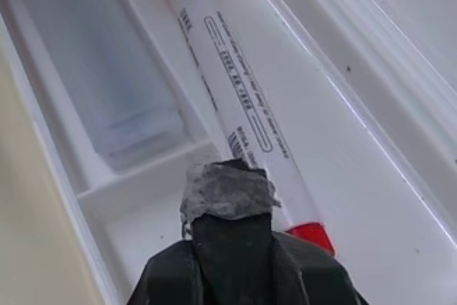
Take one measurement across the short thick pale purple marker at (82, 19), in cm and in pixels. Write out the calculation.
Physical size ≈ 2.9 cm
Edges: (43, 39), (120, 0)
Apparent size = √((120 - 43)² + (39 - 0)²) = 86 px
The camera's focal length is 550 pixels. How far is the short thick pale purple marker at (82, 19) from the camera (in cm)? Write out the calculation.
Distance from the camera = focal length · physical size / apparent size = 550 · 2.9 / 86 = 18.5 cm
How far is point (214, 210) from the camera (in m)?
0.095
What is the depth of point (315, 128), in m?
0.163
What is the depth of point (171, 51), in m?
0.176
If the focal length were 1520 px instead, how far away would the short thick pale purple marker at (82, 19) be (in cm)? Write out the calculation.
Distance from the camera = focal length · physical size / apparent size = 1520 · 2.9 / 86 = 51.3 cm
